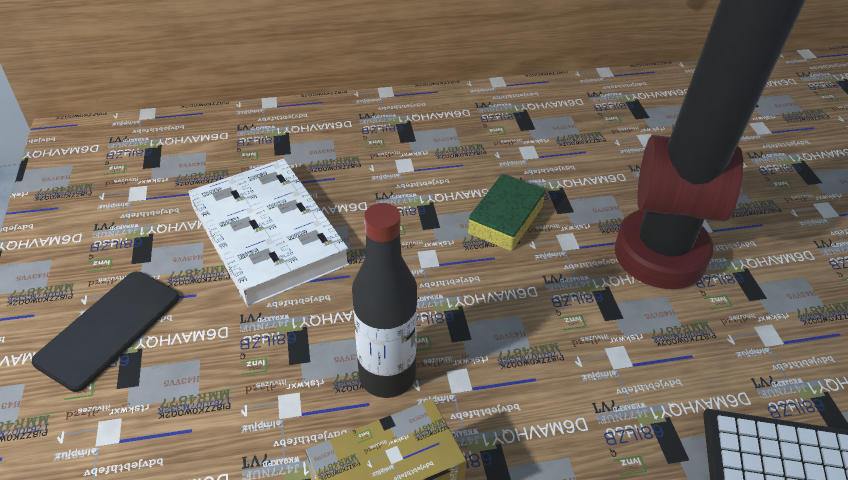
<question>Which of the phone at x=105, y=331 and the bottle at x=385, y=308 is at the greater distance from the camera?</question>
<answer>The phone.</answer>
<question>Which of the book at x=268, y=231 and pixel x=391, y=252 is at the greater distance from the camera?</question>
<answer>The book at x=268, y=231.</answer>
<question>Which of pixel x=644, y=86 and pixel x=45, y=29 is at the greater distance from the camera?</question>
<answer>Pixel x=644, y=86.</answer>
